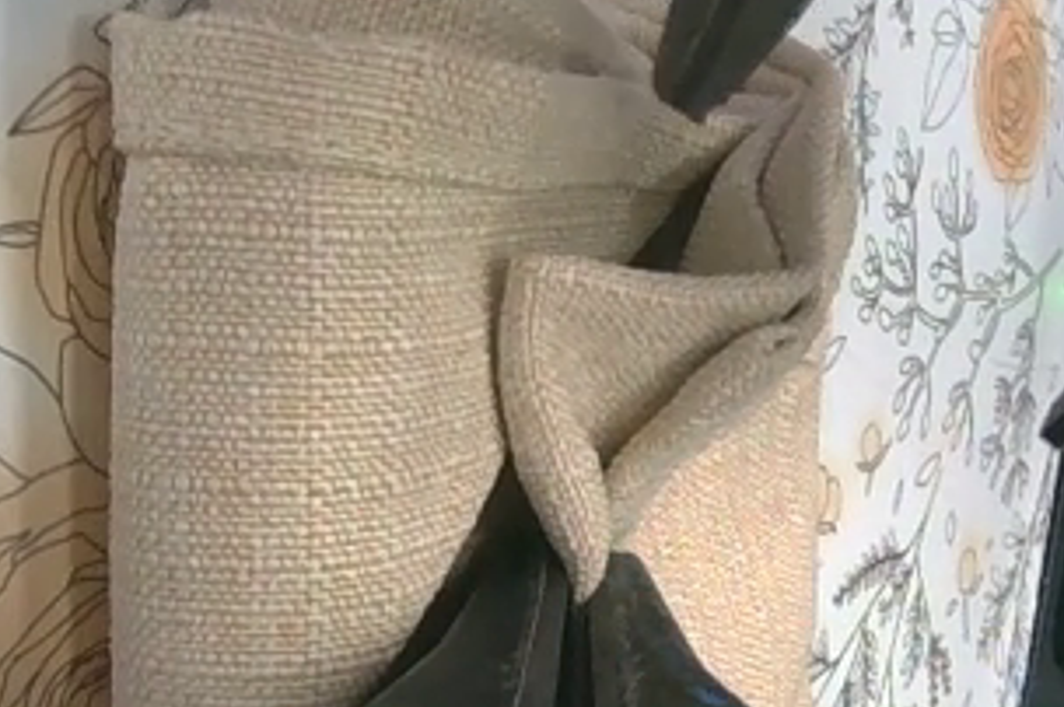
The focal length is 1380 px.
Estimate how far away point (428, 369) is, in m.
0.113
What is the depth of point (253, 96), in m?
0.101
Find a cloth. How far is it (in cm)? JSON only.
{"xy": [411, 152], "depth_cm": 10.9}
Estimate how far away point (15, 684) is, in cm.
11.0
